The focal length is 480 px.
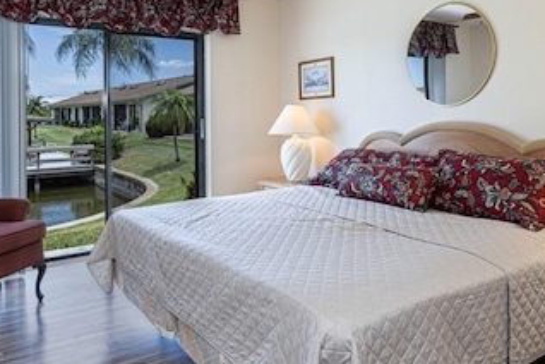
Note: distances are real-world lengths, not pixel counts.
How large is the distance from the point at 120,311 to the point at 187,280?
1181mm

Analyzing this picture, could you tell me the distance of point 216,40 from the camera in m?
4.60

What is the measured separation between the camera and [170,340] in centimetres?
282

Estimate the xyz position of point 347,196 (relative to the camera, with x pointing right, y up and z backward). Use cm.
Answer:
(51, -8, -335)

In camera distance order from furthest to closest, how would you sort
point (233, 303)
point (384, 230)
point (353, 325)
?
1. point (384, 230)
2. point (233, 303)
3. point (353, 325)

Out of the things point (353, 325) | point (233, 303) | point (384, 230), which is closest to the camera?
point (353, 325)

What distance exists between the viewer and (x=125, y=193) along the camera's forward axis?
15.0ft

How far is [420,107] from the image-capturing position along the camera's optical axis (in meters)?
3.68

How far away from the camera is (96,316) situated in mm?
3082

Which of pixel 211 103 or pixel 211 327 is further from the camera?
pixel 211 103

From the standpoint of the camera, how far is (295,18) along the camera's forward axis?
15.7 ft

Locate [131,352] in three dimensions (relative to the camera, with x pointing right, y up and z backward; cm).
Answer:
(-75, -87, -267)

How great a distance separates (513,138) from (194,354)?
2.31 meters

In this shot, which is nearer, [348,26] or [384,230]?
[384,230]

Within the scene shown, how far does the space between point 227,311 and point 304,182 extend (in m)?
2.43

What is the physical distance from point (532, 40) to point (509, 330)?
73.9 inches

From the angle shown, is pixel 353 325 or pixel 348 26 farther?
pixel 348 26

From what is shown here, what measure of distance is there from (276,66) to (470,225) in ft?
10.1

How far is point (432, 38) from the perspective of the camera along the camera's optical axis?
351 cm

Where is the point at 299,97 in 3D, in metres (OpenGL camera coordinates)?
(0.27, 0.89, -4.88)

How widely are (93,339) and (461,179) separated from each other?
2280 mm

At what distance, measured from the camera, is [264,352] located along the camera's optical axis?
1757mm

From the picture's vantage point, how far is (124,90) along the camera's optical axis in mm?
4323
